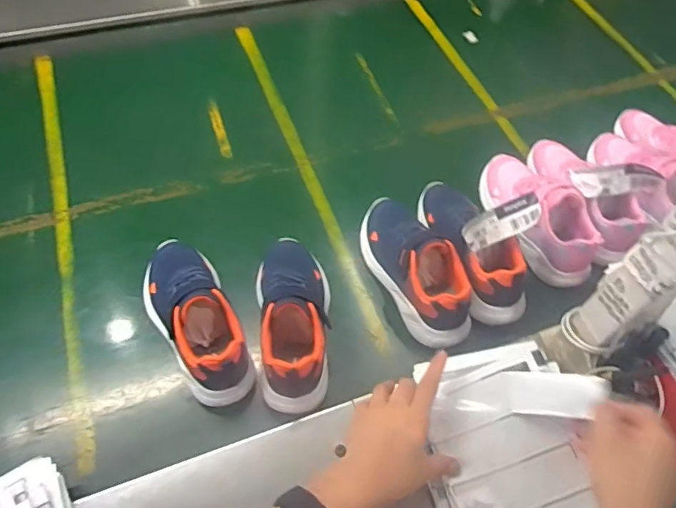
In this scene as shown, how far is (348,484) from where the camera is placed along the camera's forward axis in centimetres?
45.2

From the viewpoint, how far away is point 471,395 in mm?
556

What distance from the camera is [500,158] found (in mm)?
780

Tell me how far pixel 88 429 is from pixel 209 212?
37.5 cm

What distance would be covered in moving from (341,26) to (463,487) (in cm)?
86.3

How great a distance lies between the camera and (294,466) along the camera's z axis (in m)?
0.531

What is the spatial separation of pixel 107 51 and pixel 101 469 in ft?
2.289

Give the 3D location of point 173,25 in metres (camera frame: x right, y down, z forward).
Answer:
(-0.299, -0.414, 0.951)

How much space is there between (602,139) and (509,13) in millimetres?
695

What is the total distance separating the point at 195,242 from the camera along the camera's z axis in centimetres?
83.5

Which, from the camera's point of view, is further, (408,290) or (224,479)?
(408,290)

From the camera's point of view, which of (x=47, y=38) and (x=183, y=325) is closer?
(x=183, y=325)

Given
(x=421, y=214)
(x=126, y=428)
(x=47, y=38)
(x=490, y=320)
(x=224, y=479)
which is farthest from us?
(x=47, y=38)

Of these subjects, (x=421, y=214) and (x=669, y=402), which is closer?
(x=669, y=402)

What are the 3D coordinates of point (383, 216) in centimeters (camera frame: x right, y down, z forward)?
(6.1, -5.0, 70.6)

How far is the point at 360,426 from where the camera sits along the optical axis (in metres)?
0.509

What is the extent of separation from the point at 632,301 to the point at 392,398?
0.798ft

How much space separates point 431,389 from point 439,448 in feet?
0.237

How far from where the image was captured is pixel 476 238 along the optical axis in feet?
2.068

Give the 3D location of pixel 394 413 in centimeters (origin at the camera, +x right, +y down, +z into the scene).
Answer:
(5.5, 15.5, 51.0)

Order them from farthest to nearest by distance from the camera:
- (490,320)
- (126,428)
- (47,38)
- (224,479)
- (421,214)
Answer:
(47,38), (421,214), (490,320), (126,428), (224,479)

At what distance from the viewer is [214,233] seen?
33.25 inches

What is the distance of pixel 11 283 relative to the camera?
68.7 centimetres
